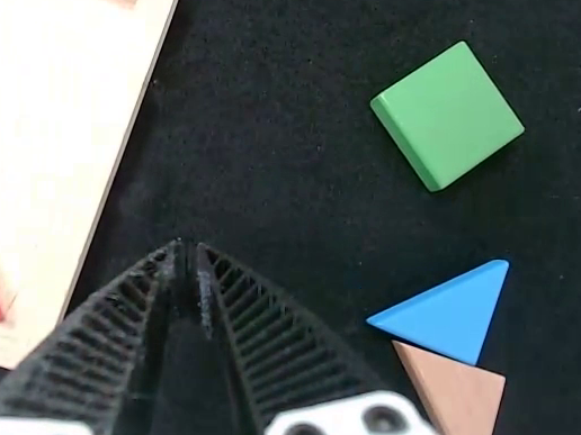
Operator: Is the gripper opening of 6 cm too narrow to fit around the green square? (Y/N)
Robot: N
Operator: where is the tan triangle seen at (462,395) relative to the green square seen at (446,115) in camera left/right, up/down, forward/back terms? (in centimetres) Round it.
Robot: 0 cm right, then 8 cm down, then 1 cm back
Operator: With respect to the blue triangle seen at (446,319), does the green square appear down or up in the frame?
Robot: up
